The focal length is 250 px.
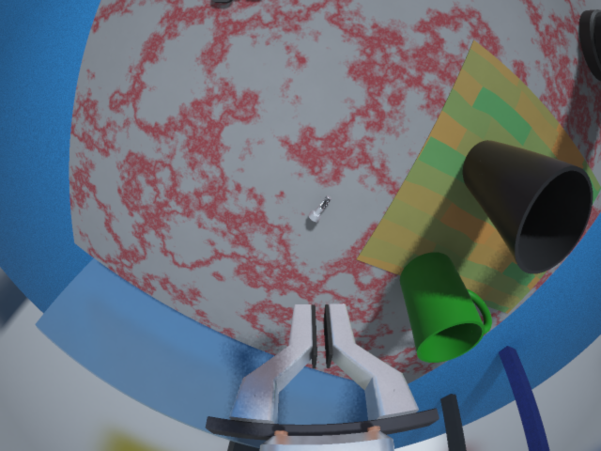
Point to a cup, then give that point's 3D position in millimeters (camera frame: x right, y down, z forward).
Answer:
(515, 193), at (133, -20, 116)

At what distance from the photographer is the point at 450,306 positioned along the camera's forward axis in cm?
18.4

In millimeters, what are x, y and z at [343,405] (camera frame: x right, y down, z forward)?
(97, 407, 467)

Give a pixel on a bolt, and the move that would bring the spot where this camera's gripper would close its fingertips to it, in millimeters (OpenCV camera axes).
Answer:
(319, 209), offset (7, -62, 98)

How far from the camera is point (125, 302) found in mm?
407

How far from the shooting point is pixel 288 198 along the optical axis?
238mm

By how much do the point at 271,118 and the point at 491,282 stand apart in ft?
1.081

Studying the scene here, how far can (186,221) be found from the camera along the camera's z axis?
0.265 metres

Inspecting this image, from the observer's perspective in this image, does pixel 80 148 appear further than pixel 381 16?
Yes

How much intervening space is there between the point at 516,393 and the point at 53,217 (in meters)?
3.747

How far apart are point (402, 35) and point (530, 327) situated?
7.609 feet

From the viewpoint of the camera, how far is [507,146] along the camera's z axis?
148mm

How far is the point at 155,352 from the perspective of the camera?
1.216ft

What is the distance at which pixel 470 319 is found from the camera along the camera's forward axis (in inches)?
6.57

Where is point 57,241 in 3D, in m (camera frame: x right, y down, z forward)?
(-2.001, 0.135, 1.398)

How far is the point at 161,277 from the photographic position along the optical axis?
322 millimetres

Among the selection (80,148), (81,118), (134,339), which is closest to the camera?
(81,118)

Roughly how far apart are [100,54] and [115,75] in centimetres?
4.0

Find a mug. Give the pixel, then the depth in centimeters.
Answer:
(441,309), 18.6 centimeters

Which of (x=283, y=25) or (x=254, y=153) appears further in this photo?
(x=254, y=153)
